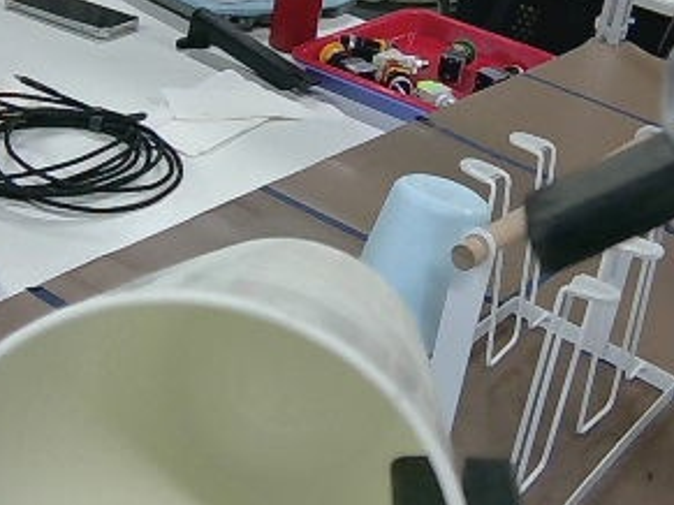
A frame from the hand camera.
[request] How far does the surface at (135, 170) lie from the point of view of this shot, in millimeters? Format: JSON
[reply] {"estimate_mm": 1062}
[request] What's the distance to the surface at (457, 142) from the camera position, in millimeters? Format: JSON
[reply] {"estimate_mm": 1055}
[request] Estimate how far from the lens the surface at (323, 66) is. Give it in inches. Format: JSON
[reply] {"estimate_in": 51.5}
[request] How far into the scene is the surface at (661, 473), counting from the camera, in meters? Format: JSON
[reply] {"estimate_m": 0.673}
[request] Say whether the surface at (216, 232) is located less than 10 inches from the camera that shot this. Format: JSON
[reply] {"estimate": false}
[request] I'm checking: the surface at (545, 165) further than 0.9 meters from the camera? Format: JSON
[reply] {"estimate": false}
